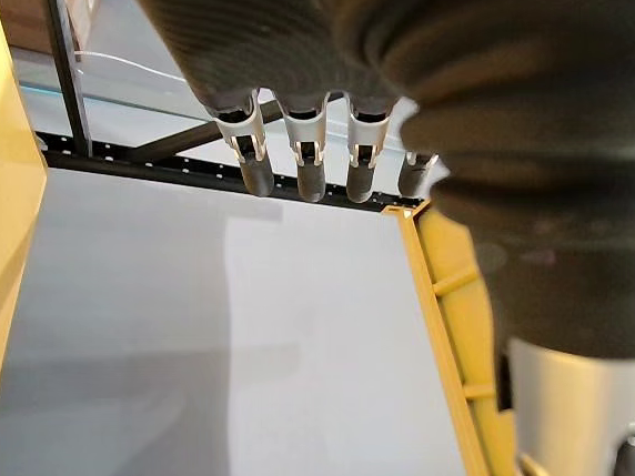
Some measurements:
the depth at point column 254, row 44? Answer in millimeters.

About 81 millimeters.

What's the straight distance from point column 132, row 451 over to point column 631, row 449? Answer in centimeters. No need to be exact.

About 79 centimeters.

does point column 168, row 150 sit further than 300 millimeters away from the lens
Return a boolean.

True

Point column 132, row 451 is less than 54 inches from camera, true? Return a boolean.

True

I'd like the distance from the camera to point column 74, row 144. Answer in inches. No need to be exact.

About 23 inches.

